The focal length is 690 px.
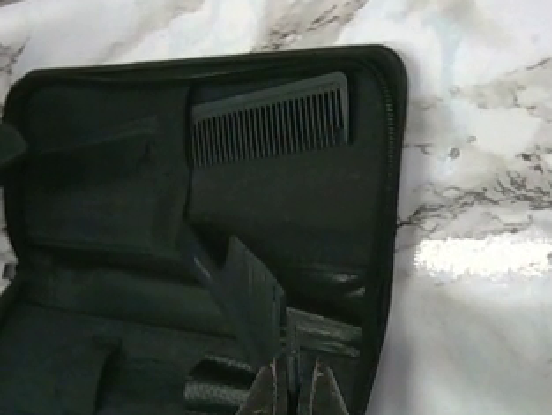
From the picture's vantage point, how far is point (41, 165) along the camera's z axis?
36.5cm

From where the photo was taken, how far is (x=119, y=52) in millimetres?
363

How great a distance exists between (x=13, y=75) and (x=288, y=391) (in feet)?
1.109

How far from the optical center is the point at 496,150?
0.820ft

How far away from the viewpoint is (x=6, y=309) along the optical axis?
0.370m

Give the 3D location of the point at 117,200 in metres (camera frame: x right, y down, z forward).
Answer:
(-0.074, -0.003, 0.336)

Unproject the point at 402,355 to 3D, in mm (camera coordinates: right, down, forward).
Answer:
(49, 57, 260)

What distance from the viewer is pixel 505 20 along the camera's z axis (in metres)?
0.255

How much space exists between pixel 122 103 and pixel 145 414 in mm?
144

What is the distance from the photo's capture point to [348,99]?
275mm

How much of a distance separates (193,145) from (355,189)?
0.083 meters

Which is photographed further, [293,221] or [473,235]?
[293,221]

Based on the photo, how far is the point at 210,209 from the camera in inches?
12.08

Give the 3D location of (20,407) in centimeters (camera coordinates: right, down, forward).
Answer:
(-12.9, 10.1, 35.0)

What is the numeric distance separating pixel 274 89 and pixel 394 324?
4.25 inches

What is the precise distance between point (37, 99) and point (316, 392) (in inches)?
11.68

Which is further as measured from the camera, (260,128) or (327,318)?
(260,128)

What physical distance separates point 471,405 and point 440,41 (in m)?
0.137

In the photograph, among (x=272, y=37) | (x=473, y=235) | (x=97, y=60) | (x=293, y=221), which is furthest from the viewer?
(x=97, y=60)

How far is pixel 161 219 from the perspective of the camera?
32.3 centimetres

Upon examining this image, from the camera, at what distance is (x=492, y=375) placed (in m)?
0.240

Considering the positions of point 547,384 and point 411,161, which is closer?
point 547,384

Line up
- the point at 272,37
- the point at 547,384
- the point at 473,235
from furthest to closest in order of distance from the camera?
the point at 272,37
the point at 473,235
the point at 547,384
